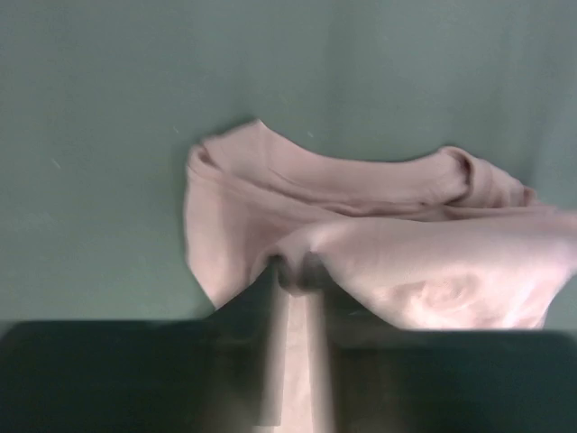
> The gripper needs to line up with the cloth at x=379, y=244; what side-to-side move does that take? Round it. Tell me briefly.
4 cm right, more or less.
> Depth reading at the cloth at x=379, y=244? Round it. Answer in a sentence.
The cloth at x=379, y=244 sits about 17 cm away.
